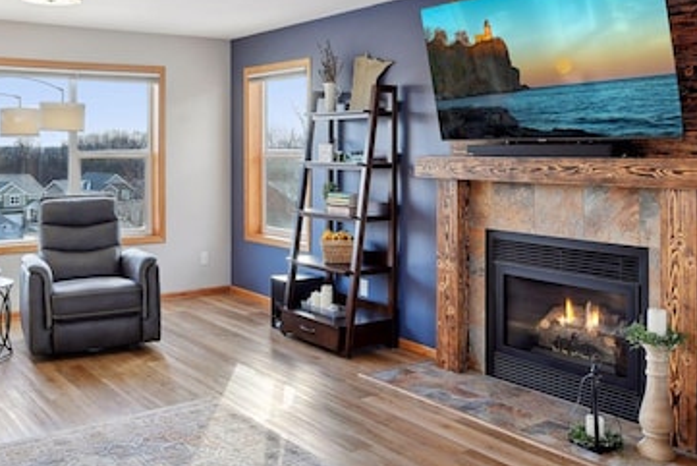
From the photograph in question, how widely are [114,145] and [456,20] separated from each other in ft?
10.9

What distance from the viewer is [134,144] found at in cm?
626

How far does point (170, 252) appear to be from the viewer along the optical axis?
6.48m

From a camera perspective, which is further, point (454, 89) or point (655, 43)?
point (454, 89)

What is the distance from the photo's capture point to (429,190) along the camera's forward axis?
16.2 feet

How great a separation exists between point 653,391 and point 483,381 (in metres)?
1.12

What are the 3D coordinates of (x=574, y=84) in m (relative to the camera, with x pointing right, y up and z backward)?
(1.13, 0.76, -3.83)

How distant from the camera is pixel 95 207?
5199 millimetres

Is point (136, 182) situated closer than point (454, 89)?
No

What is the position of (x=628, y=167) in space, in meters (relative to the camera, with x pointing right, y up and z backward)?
(1.33, 0.33, -3.70)

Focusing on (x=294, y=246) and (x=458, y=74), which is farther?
(x=294, y=246)

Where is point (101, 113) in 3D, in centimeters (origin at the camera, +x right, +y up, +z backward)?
(-213, 103, -603)

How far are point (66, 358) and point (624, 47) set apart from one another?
3.71 metres

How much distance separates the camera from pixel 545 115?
402cm

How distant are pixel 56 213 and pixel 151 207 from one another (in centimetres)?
140

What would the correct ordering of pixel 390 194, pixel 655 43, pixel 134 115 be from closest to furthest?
pixel 655 43 → pixel 390 194 → pixel 134 115

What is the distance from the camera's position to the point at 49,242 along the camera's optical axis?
16.3 ft

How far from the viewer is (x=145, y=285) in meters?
4.86

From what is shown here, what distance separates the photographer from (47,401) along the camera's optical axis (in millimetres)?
3871

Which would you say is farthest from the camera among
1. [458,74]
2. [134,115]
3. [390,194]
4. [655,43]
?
[134,115]

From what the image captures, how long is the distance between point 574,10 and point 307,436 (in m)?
2.44

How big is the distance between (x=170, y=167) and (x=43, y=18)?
170 centimetres

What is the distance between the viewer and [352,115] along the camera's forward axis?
505 centimetres
